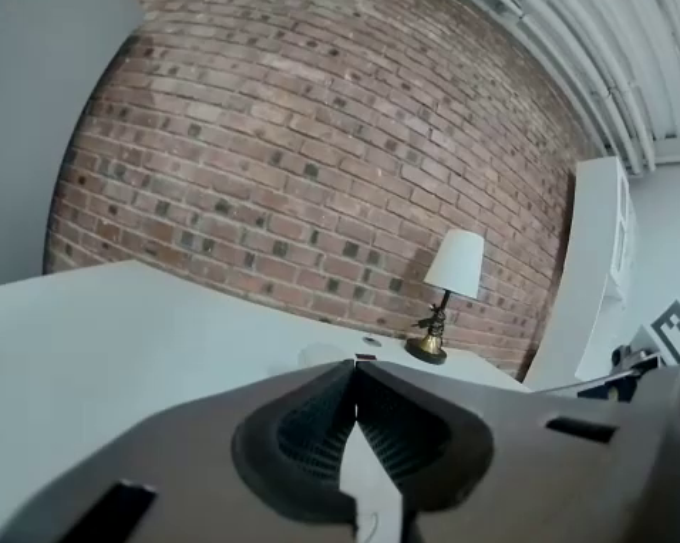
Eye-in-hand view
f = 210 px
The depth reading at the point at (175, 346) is 27.9 cm.
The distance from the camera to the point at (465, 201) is 66.5 cm.
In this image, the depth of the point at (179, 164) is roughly 46.7 cm.
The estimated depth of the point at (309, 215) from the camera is 56.8 cm.
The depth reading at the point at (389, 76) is 53.3 cm.
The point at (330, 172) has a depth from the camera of 55.8 cm.
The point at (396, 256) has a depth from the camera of 64.1 cm.
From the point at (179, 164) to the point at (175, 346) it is 48.0 cm.
